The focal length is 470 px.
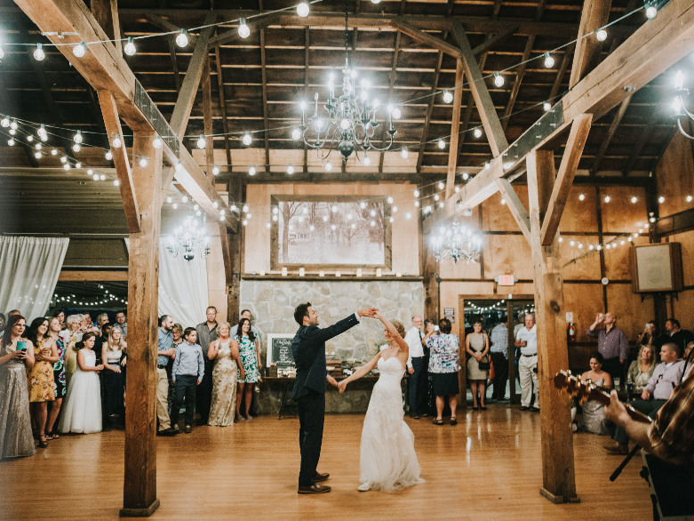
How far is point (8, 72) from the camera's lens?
740 centimetres

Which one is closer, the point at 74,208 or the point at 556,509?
the point at 556,509

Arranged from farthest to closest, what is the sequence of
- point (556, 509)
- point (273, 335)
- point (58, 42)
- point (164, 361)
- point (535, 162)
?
point (273, 335) → point (164, 361) → point (535, 162) → point (556, 509) → point (58, 42)

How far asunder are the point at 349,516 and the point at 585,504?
1958mm

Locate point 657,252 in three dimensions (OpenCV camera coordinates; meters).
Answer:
(5.77, -0.16, 8.75)

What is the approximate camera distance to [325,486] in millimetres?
4188

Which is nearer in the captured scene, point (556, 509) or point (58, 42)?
point (58, 42)

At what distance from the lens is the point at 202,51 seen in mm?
5859

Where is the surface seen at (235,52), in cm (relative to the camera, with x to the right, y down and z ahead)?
(-177, -327, 742)

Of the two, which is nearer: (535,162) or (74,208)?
(535,162)

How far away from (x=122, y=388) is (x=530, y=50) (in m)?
8.03

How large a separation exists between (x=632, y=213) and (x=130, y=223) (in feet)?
30.9

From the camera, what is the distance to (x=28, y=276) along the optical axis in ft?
27.6

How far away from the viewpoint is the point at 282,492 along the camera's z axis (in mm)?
4169

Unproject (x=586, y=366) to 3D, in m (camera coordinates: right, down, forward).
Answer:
(4.52, 2.01, 8.88)

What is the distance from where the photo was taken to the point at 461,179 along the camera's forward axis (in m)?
9.64

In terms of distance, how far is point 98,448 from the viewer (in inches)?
223

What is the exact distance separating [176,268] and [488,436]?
598cm

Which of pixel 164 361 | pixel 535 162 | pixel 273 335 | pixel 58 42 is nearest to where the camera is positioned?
pixel 58 42

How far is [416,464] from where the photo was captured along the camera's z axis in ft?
14.4

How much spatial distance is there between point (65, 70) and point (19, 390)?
5.00 metres

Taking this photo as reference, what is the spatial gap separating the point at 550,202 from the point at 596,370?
10.4 feet

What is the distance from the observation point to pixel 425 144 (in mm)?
8887
